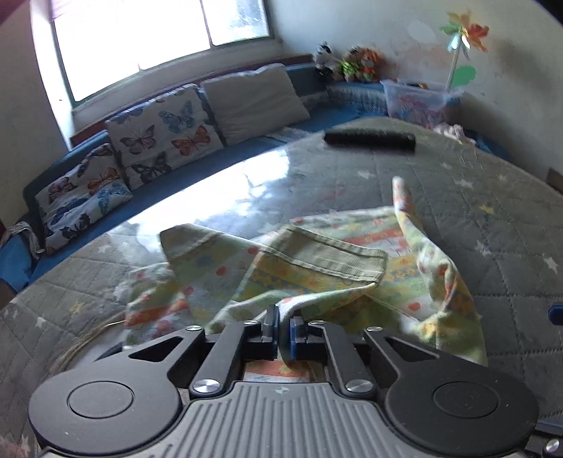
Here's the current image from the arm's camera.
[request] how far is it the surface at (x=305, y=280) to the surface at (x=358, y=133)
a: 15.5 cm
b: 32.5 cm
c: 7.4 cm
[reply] b
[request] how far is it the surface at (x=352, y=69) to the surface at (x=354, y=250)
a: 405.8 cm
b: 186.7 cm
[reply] b
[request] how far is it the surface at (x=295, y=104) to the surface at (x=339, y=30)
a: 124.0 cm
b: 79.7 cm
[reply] b
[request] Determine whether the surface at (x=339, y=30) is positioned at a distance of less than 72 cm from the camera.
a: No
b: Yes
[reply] a
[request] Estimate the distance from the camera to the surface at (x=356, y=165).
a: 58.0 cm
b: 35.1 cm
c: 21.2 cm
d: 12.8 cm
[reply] b
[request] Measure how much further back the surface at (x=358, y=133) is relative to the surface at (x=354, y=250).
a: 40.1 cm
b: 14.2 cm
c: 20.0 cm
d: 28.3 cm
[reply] c
